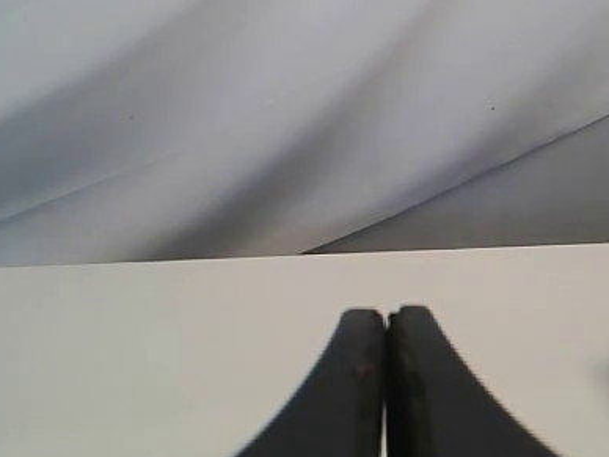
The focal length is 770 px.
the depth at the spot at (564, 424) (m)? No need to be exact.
0.47 m
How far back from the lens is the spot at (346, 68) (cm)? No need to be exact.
92 cm
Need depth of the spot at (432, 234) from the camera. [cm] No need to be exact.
103 cm
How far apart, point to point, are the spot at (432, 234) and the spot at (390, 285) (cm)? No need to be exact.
37 cm
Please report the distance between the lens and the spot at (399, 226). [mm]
1017 mm
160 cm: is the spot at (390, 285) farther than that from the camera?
Nope
